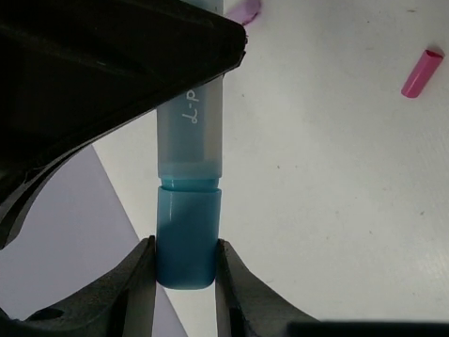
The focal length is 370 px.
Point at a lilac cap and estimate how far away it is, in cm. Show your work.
Pixel: (243, 9)
Edge pixels: (239, 1), (254, 20)
Span in pixels = √((254 - 239)² + (20 - 1)²) = 24 px
Real span ≈ 2.1 cm
Depth = focal length · real span / span in pixels = 370 · 2.1 / 24 = 32.4 cm
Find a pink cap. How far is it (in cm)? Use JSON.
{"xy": [423, 72], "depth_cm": 24.9}
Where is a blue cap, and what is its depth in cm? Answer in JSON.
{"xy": [185, 229], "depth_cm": 13.1}
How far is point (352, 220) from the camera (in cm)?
34.4
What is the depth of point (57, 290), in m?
0.63
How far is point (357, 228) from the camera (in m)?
0.34
